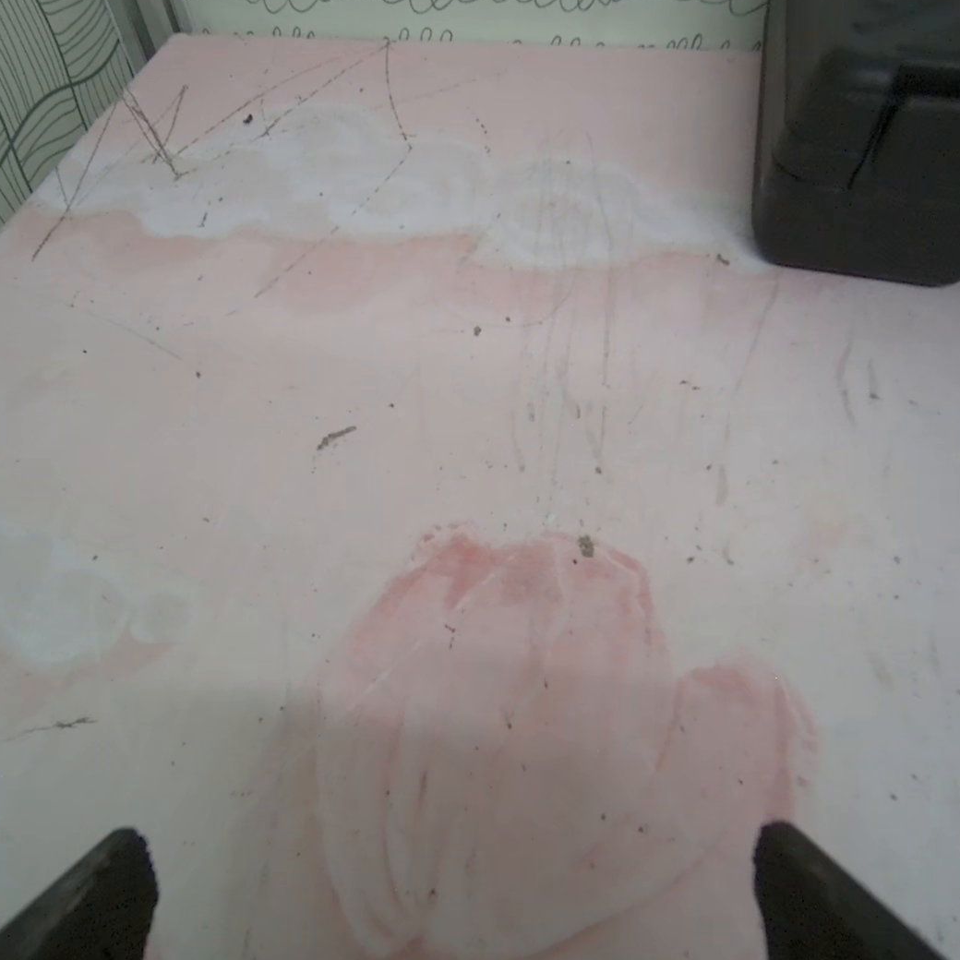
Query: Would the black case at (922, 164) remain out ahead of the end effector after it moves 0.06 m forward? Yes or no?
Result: Yes
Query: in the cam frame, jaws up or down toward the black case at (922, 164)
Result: up
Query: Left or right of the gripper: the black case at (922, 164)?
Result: right
